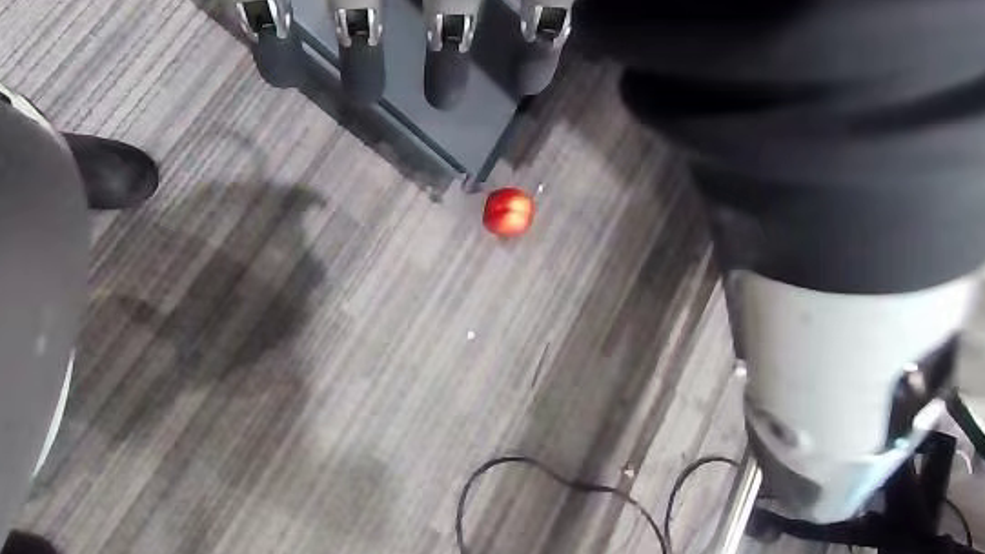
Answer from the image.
> Does the red ball at x=507, y=210 have a width larger than 40 mm?
Yes.
